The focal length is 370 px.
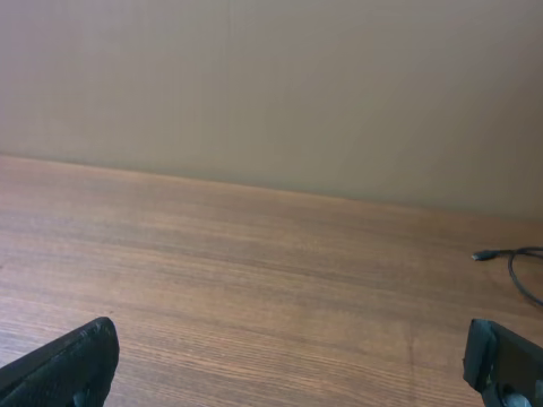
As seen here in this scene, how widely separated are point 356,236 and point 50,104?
59.7 cm

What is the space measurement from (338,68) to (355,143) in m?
0.123

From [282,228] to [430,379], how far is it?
27.7 centimetres

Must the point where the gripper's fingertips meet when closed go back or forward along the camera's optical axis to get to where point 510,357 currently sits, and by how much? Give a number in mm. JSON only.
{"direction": "back", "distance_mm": 20}

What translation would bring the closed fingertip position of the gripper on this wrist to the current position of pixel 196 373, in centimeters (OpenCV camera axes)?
(-6.7, 10.5, 21.0)

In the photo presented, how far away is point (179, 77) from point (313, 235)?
0.352m

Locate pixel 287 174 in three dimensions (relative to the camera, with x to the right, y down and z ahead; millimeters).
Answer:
(31, -52, 654)

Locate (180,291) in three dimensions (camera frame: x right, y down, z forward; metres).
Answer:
(-0.096, 0.093, 0.398)

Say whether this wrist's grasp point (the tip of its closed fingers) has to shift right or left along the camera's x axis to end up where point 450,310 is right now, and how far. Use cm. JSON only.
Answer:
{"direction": "right", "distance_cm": 18.7}

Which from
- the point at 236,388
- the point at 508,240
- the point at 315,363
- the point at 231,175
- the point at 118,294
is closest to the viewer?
the point at 236,388

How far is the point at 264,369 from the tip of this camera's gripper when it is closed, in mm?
240

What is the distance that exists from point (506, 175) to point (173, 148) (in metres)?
0.575

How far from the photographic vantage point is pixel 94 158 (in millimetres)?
722

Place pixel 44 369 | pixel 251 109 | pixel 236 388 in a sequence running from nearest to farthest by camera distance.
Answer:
pixel 44 369
pixel 236 388
pixel 251 109

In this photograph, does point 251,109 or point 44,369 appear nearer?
point 44,369

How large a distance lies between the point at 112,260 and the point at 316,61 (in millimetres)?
406

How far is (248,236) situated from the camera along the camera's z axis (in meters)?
0.502

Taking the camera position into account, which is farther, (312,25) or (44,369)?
(312,25)

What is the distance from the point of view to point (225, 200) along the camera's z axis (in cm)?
60.2

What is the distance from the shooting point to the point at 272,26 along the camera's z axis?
22.10 inches

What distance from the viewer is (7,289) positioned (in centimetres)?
39.1

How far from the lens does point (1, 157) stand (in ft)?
2.398

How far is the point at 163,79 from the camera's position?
63.1 centimetres

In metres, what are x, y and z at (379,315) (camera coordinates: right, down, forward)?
(0.112, 0.116, 0.371)

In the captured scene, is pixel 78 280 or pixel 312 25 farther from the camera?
pixel 312 25

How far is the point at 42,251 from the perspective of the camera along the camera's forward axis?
1.493ft

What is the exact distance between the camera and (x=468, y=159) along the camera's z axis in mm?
577
